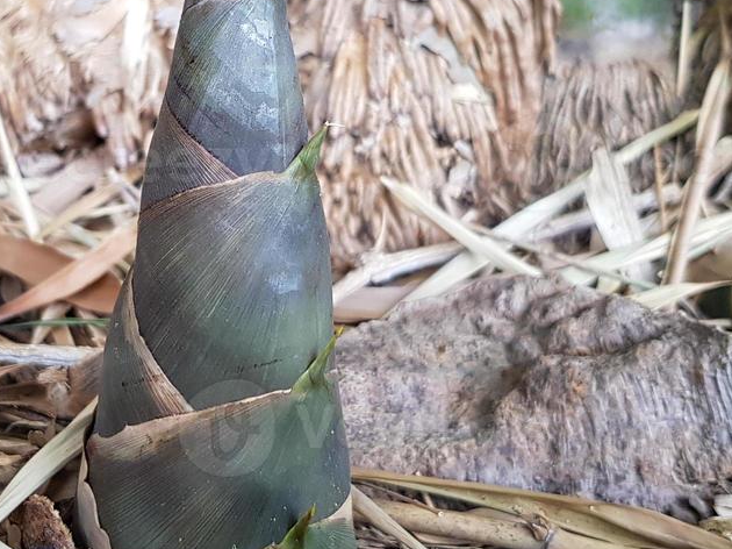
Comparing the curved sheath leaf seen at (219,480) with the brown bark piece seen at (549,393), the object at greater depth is the brown bark piece.
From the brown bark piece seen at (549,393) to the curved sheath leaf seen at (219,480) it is 166 mm.
